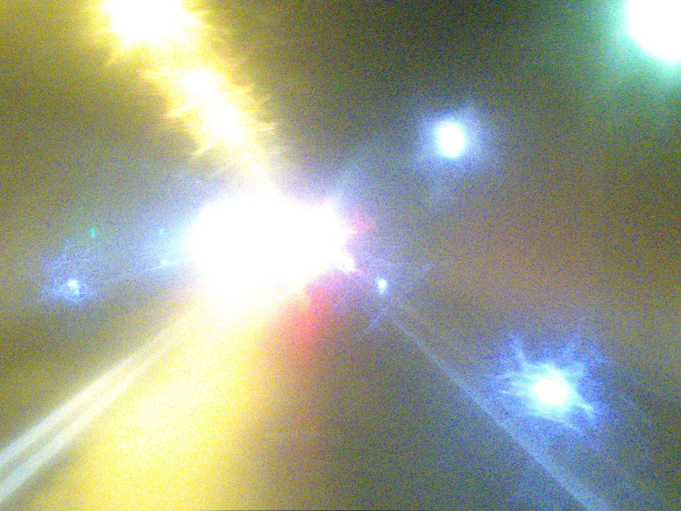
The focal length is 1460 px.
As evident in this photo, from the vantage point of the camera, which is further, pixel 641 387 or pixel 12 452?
pixel 641 387

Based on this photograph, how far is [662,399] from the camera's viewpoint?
40.2 ft

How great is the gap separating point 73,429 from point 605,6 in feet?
24.3

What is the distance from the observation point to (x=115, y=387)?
13692 millimetres

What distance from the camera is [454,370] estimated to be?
53.0 feet

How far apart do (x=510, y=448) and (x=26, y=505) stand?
151 inches

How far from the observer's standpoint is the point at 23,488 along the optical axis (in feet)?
28.5

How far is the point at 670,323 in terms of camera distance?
13.2 m

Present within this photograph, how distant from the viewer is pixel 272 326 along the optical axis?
122 ft

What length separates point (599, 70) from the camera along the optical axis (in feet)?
51.1

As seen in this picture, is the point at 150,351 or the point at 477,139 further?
the point at 477,139

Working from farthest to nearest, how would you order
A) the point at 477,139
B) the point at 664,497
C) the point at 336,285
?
1. the point at 336,285
2. the point at 477,139
3. the point at 664,497

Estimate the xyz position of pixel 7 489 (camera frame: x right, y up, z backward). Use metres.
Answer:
(-1.92, -1.34, -8.38)

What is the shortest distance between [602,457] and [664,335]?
5.60 meters

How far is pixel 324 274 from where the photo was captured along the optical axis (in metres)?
37.3

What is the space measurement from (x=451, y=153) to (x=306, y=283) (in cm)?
934

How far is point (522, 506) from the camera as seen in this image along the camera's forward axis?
8561 mm

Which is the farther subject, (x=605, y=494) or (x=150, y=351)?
(x=150, y=351)

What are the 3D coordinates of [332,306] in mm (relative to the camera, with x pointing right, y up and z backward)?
(-215, -1293, -37298)

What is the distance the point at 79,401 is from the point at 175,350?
5332 millimetres

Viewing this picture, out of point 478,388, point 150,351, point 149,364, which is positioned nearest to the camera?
point 478,388

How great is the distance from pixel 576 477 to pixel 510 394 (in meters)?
4.05

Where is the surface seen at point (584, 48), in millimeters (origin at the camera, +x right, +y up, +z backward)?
(2791, 2357, -16759)
